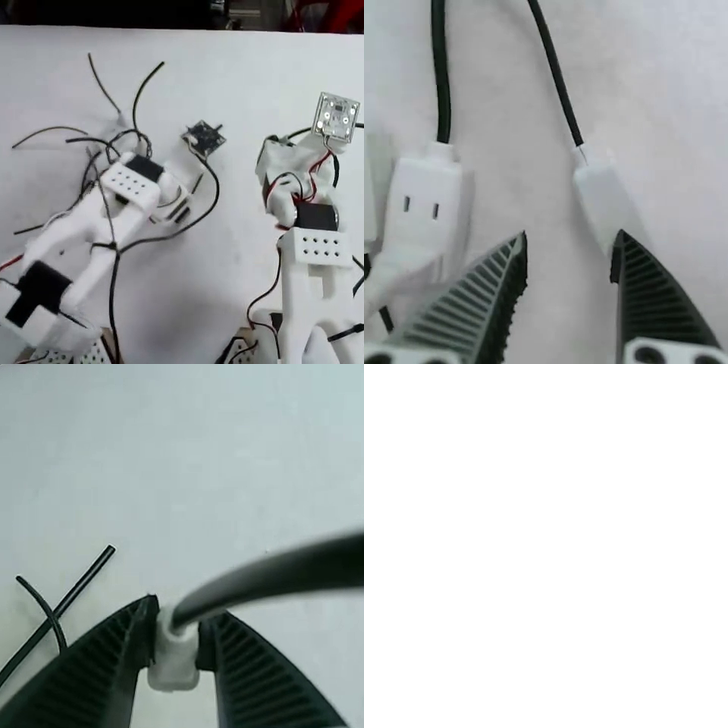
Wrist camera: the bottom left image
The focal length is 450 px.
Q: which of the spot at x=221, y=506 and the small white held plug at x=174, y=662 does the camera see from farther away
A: The spot at x=221, y=506
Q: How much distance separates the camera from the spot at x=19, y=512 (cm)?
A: Roughly 29.5 cm
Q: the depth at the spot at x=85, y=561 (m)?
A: Roughly 0.270 m
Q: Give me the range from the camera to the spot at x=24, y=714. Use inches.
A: Roughly 3.4 in
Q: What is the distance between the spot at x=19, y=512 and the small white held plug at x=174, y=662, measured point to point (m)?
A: Roughly 0.209 m
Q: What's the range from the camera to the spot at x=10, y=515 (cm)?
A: Roughly 29.5 cm
